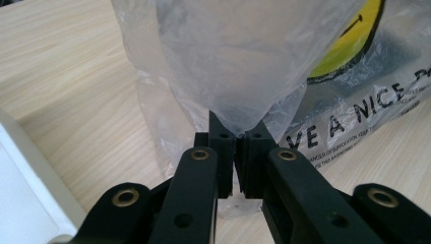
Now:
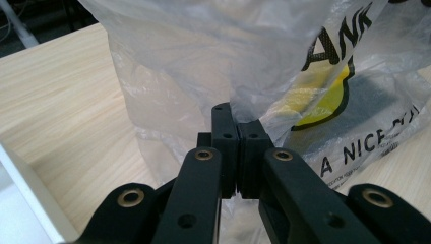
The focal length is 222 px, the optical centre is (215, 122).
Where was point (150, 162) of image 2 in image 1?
[147, 120]
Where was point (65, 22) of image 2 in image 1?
out of view
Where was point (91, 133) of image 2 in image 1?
[84, 91]
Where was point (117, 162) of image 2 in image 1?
[111, 120]
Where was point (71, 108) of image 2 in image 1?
[62, 65]
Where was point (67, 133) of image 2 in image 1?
[57, 90]
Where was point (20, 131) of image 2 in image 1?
[7, 87]
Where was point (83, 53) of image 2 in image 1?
[75, 9]
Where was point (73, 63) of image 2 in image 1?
[64, 20]
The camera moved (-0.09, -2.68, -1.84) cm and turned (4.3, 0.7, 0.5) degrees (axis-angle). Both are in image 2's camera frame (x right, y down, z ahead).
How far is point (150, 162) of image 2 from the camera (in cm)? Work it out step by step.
In image 1: (147, 120)
Lens distortion: small
Without the rotation = (147, 120) rotated by (-4.3, -0.7, -0.5) degrees = (144, 137)
Parallax in y = 137 - 162 = -25 px
Pixels from centre = 137 - 122 = 15 px
Depth = (focal length · move down - pixels from centre · move ahead) / parallax = (222 · (-2.68) - 15 · (-1.84)) / (-25) = (-594.96 - (-27.6)) / (-25) = -567.36 / (-25) = 22.7 cm
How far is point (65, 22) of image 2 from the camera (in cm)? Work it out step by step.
In image 1: out of view, so can't triangulate
Depth by eye ≈ 144.3 cm
